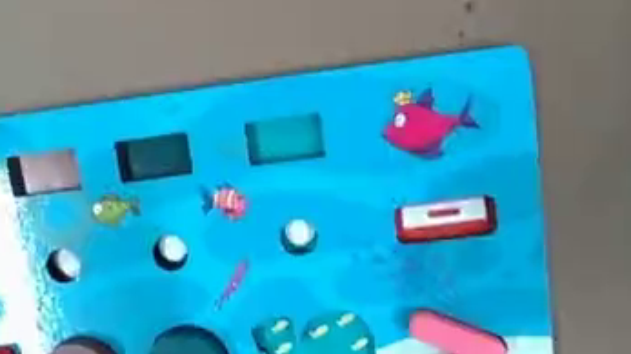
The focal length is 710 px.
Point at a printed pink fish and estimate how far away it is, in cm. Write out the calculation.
Pixel: (224, 198)
Edge pixels: (203, 195), (245, 205)
Span in the image = sqrt((245 - 203)**2 + (205 - 195)**2) = 43 px
Real span ~ 1.5 cm
Depth = focal length * real span / span in the image = 710 * 1.5 / 43 = 24.8 cm
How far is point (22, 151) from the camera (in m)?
0.239
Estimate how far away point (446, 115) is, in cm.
22.6
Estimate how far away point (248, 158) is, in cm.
23.4
